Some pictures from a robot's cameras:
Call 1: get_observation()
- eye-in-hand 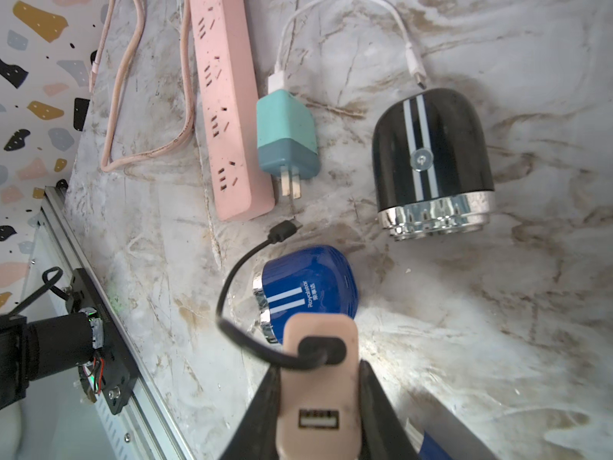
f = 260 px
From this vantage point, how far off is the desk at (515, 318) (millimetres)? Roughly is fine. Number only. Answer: 126
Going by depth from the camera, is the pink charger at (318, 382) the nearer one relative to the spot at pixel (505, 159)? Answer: Yep
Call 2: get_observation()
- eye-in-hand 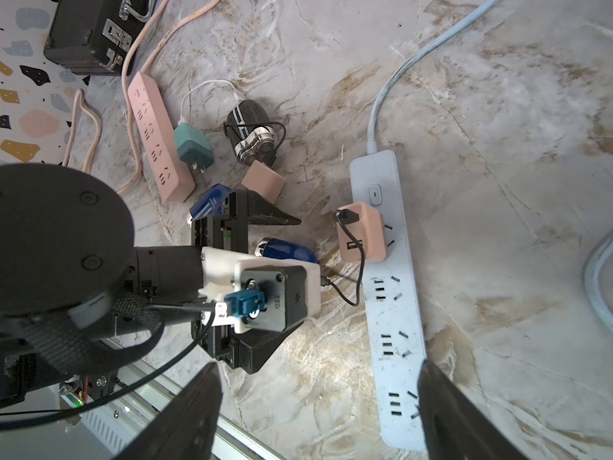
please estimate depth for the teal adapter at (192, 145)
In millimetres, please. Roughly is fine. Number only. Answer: 340
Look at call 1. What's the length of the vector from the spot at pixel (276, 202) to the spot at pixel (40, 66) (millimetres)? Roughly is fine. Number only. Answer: 497
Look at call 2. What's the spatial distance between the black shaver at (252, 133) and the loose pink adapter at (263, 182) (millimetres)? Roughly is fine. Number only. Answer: 56
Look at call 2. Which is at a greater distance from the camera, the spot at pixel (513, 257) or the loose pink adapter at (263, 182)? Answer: loose pink adapter at (263, 182)
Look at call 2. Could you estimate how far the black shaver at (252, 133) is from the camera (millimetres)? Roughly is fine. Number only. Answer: 300
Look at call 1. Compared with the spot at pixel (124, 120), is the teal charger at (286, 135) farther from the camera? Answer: Nope
